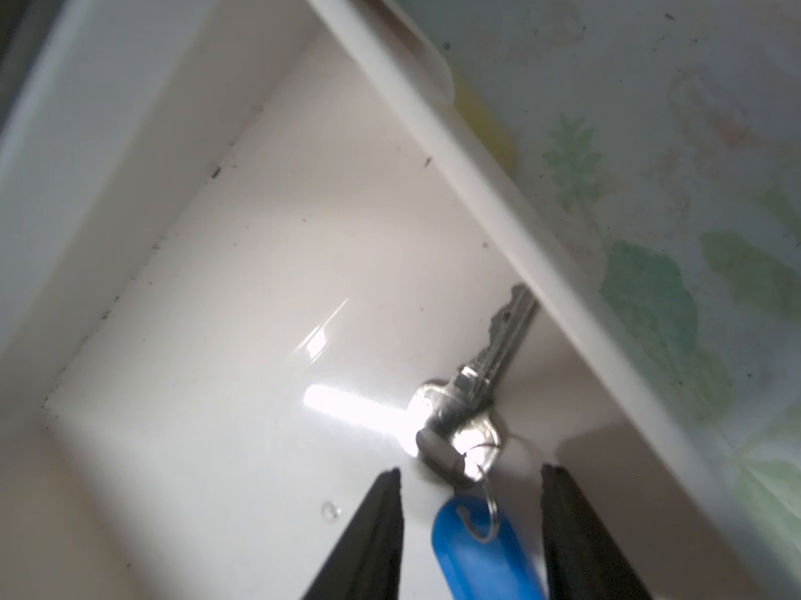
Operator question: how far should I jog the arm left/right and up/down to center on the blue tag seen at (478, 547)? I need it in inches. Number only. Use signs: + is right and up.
[0.1, -0.6]
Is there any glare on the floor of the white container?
Yes, bright light reflects off its shiny floor.
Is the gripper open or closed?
The gripper is open.
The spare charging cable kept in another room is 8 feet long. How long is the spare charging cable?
The spare charging cable is 8 feet long.
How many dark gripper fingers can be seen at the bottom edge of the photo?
Two fingers
